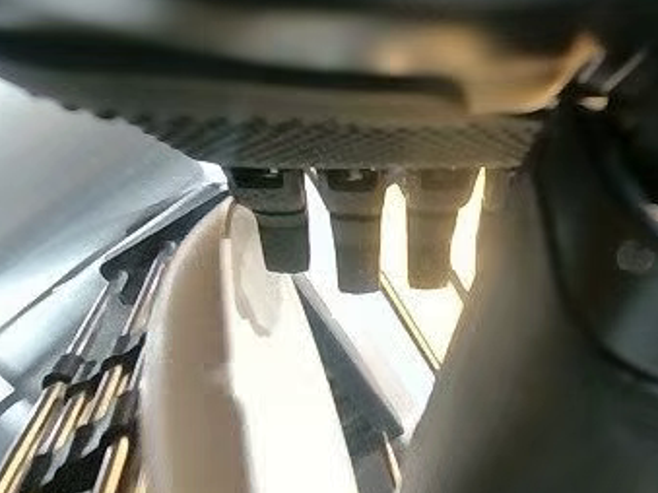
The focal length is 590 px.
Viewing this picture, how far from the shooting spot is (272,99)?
0.213 ft

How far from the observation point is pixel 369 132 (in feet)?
0.236

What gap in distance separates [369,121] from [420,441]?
44 millimetres

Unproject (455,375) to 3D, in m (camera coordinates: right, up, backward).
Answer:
(0.016, -0.016, -0.072)

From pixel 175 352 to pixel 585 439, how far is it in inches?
3.39

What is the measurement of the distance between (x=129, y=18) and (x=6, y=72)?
0.69 inches

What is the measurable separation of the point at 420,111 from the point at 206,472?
0.081 metres

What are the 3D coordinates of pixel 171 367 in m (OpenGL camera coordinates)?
(-0.031, -0.025, -0.121)

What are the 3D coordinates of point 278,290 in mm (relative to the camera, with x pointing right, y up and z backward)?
(-12, -11, -147)

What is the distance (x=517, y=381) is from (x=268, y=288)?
0.287 feet

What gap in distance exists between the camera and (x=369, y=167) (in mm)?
84

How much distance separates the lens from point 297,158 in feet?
0.276

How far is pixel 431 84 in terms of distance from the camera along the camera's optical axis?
58 mm

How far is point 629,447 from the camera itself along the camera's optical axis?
55mm

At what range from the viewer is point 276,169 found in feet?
0.312

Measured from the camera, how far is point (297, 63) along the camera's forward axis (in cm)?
5.8

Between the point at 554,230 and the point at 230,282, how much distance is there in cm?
8.1

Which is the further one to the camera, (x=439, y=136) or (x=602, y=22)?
(x=439, y=136)

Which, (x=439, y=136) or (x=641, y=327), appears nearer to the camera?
(x=641, y=327)

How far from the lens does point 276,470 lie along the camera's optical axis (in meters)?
0.115
